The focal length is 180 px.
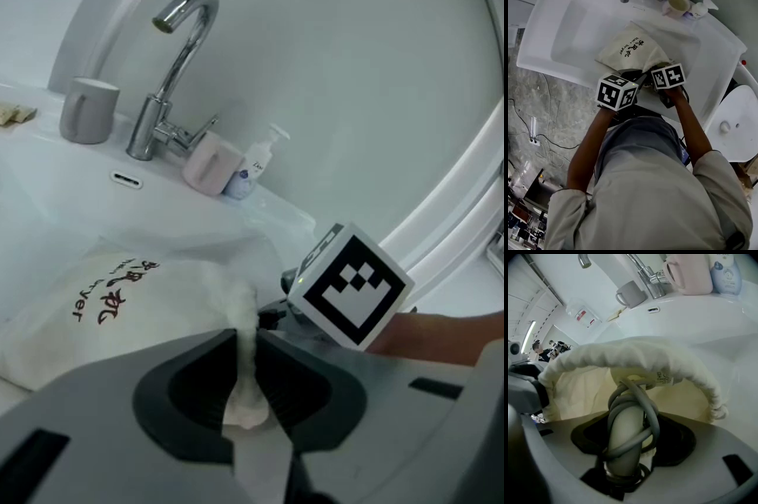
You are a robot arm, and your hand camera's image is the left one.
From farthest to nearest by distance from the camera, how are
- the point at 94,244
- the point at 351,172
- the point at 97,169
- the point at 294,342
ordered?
1. the point at 351,172
2. the point at 94,244
3. the point at 97,169
4. the point at 294,342

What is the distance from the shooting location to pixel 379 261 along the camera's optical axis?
9.8 cm

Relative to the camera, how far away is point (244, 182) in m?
0.336

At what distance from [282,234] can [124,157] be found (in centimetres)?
39.3

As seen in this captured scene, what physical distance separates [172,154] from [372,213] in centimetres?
91.2

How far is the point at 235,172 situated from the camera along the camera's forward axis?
0.323 meters

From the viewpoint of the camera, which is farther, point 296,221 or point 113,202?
point 296,221

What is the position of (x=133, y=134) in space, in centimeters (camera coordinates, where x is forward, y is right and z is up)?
(22.4, -19.6, 19.5)

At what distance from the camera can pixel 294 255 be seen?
1.438 ft

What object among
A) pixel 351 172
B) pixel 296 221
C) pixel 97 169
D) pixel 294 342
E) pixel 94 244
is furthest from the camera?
pixel 351 172

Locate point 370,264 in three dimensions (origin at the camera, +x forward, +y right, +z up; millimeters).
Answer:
(99, 73, -8)

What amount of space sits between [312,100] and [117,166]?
1.730 ft

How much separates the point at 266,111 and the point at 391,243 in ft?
3.778

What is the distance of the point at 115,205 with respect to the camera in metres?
0.247

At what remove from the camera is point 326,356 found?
7.0cm

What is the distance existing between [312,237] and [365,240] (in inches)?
17.99

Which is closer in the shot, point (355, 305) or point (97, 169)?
point (355, 305)

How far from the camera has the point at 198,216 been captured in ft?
1.038

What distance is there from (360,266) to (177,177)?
0.996 ft

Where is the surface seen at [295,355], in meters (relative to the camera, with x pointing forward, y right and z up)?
(0.073, 0.020, -0.047)

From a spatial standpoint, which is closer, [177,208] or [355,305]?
[355,305]

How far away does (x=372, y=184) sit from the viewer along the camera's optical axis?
2.184 ft

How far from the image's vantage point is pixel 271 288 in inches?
13.42
